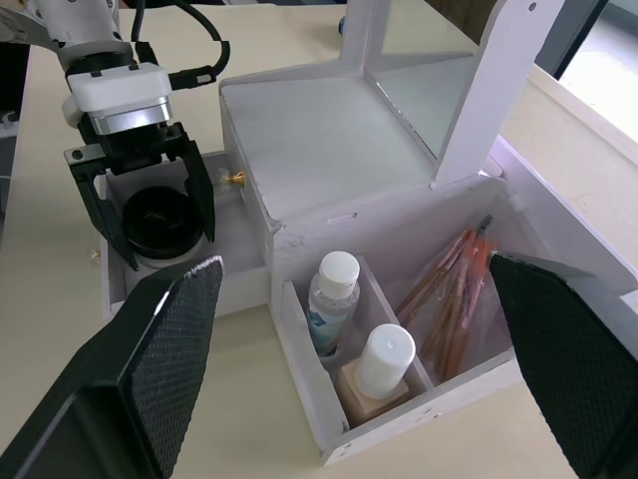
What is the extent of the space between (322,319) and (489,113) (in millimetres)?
159

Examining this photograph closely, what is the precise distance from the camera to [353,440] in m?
0.22

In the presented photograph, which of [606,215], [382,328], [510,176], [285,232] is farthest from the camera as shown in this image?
[606,215]

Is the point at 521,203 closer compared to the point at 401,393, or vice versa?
the point at 401,393

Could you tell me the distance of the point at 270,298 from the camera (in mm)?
317

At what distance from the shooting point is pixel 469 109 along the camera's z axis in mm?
214

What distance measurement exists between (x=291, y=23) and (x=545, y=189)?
59.3 cm

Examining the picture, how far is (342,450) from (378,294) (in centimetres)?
9.9

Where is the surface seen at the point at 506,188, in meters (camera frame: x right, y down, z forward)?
(0.137, -0.035, 0.285)

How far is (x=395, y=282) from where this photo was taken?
32.9cm

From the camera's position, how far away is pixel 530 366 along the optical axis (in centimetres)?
8.3

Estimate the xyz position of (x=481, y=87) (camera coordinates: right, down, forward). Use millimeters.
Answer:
(85, -78, 204)

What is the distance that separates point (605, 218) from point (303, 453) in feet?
1.39

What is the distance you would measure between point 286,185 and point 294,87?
122 millimetres

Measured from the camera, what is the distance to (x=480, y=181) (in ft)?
0.92

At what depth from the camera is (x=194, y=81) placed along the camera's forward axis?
0.922 ft

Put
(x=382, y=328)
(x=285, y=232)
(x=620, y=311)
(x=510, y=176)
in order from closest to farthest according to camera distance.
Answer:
1. (x=620, y=311)
2. (x=382, y=328)
3. (x=285, y=232)
4. (x=510, y=176)

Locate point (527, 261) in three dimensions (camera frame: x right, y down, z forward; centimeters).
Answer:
(4.6, 0.6, 8.7)

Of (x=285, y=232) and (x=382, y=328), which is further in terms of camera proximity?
(x=285, y=232)

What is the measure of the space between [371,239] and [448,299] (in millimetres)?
81

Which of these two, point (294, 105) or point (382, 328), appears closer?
point (382, 328)

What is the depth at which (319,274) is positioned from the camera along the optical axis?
23.6 centimetres

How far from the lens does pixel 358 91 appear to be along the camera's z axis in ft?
1.12
